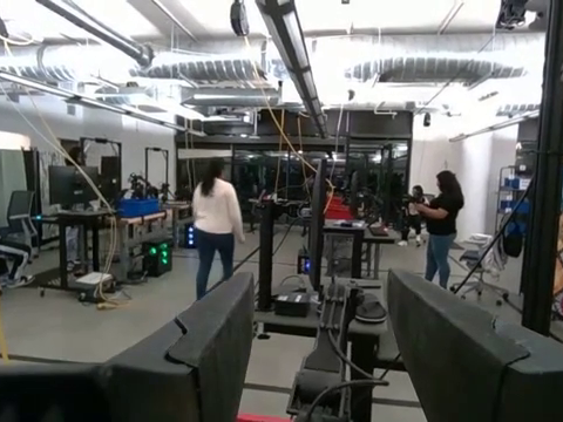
[request] Is the surface at 399,161 less than 10 feet away from where the picture was taken?
A: Yes
B: No
[reply] B
[request] I'm wondering how far the surface at 387,52 is from the surface at 399,161.
A: 5.8 feet
B: 1.4 feet
C: 2.9 feet
[reply] A
[request] Ranking the surface at 106,397 and the surface at 165,158 by distance from the camera, which comes out farther?
A: the surface at 106,397
B: the surface at 165,158
[reply] B
[request] Which is more close to camera, the surface at 508,41 or the surface at 465,355?
A: the surface at 465,355
B: the surface at 508,41
[reply] A
[request] how far away is the surface at 106,397 from the surface at 165,158
A: 30.9 feet
B: 21.3 feet
C: 44.7 feet
D: 64.7 feet
[reply] B
[request] I'd like the distance from the camera to the surface at 387,52.
A: 9.3 feet
B: 14.4 feet
[reply] B
